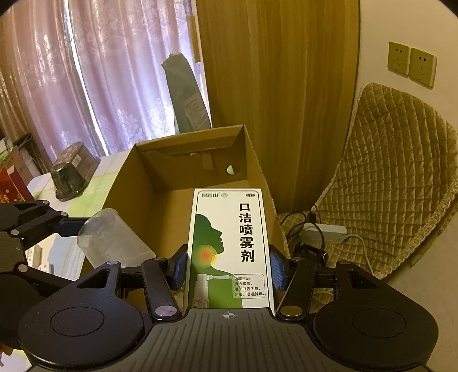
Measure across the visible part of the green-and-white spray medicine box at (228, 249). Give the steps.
Physical span: about 4.8 cm
Opposite edges: (188, 250), (268, 249)
Span in the image = sqrt((268 - 188)^2 + (250 - 249)^2) = 80 px
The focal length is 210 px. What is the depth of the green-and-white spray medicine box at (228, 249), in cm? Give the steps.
Distance = focal length * physical span / span in the image = 210 * 4.8 / 80 = 12.6 cm
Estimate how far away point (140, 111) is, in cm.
132.1
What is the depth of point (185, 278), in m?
0.112
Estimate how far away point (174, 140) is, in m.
0.369
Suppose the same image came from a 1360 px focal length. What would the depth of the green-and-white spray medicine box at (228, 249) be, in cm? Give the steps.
Distance = focal length * physical span / span in the image = 1360 * 4.8 / 80 = 81.6 cm
